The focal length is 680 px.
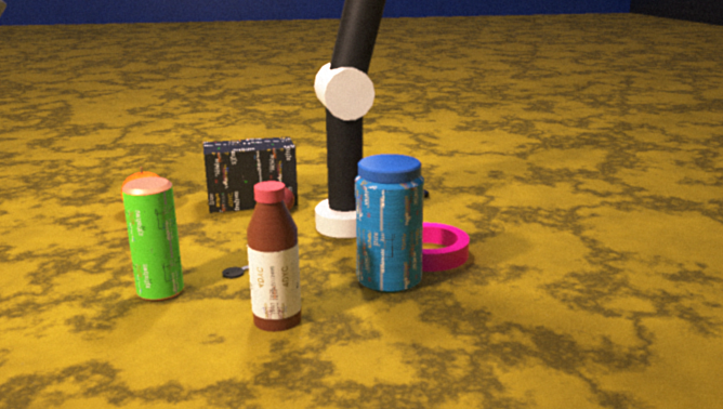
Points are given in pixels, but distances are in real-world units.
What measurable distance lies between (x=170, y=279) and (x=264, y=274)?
0.145 m

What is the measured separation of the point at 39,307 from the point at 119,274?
0.104m

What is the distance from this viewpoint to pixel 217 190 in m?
1.030

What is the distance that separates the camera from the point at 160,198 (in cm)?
73.4

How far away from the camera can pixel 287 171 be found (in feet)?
3.428

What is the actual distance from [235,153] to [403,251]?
1.216 feet

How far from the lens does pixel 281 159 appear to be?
3.402ft

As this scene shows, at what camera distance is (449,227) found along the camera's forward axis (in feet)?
2.982

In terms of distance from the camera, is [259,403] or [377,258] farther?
[377,258]

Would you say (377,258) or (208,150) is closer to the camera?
(377,258)

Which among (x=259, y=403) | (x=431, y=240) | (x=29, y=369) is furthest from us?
(x=431, y=240)

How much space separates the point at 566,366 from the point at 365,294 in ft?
0.796

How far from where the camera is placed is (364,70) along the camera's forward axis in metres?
0.884

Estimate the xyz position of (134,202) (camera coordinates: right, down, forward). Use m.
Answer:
(-0.243, -0.002, 0.728)

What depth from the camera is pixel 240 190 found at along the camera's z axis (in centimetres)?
103.8

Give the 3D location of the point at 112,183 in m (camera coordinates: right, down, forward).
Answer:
(-0.434, -0.037, 1.184)

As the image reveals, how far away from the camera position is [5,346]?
0.684m
